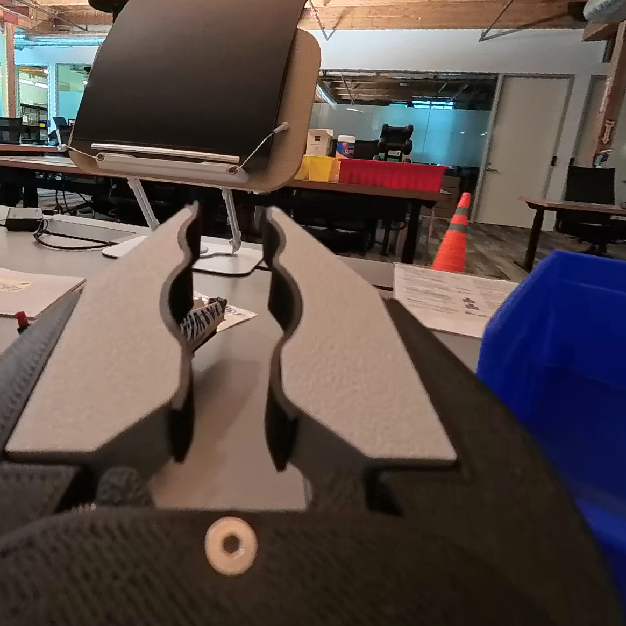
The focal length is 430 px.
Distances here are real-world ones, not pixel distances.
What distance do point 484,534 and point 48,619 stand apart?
0.05 m

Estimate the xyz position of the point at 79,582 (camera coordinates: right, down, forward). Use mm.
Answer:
(-26, 28, 48)

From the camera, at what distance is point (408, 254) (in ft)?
7.08

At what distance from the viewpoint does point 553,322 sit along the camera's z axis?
0.42 meters

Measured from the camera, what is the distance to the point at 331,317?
9.1 cm

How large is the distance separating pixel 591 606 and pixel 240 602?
40mm

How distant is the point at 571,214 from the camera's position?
14.895 ft

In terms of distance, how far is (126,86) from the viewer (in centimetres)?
53.0

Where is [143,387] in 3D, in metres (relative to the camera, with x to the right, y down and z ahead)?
(-0.029, 0.012, 0.072)

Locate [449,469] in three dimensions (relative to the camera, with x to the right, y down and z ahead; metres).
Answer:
(0.018, 0.021, 0.071)

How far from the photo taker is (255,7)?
1.811 ft

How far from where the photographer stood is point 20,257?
0.52m

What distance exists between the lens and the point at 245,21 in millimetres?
544

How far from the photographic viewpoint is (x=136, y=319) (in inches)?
3.26
